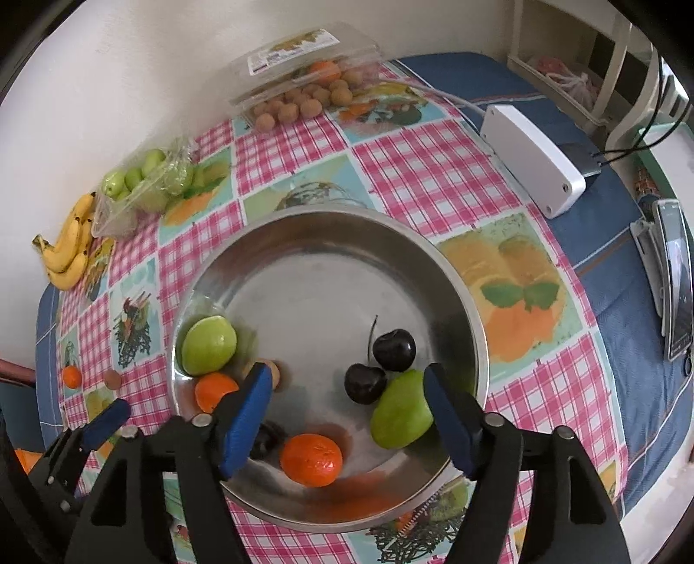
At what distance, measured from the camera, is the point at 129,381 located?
0.23 meters

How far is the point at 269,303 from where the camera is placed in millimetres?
214

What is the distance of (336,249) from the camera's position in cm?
20.8

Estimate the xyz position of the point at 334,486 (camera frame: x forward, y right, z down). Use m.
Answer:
(0.161, -0.008, 0.139)

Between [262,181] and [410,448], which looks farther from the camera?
[262,181]

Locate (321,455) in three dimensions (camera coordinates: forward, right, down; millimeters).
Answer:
(144, -15, 97)

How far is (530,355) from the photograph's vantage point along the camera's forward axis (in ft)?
0.53

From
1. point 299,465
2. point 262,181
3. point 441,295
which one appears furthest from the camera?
point 262,181

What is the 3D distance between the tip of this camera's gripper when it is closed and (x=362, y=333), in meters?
0.07

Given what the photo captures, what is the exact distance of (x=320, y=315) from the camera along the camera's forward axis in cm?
20.3

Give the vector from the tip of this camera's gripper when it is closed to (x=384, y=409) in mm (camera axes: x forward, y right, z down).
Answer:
(20, 22, 31)

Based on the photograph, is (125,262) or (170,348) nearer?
(170,348)

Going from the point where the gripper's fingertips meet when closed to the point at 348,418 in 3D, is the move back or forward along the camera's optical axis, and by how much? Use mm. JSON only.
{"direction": "forward", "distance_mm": 50}

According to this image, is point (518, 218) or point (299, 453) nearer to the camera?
point (299, 453)

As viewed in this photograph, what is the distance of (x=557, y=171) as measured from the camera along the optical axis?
0.15m

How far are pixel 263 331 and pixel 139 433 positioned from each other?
0.492ft

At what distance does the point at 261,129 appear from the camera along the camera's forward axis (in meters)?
0.28

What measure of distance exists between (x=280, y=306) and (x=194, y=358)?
83 millimetres

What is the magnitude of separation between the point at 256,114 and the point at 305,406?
1.030ft

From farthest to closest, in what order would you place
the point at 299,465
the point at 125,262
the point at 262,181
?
the point at 125,262
the point at 262,181
the point at 299,465

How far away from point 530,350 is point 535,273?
63 millimetres

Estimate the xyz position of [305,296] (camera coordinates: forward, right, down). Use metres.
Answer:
(0.209, -0.032, -0.002)

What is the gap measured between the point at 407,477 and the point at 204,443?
142 millimetres

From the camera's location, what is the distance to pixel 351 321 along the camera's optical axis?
0.20 m

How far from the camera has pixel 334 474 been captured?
0.470 ft

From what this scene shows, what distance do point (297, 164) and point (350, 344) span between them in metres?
0.19

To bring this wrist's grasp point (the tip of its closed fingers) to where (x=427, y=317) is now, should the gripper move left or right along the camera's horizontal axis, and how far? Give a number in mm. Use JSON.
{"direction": "right", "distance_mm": 56}
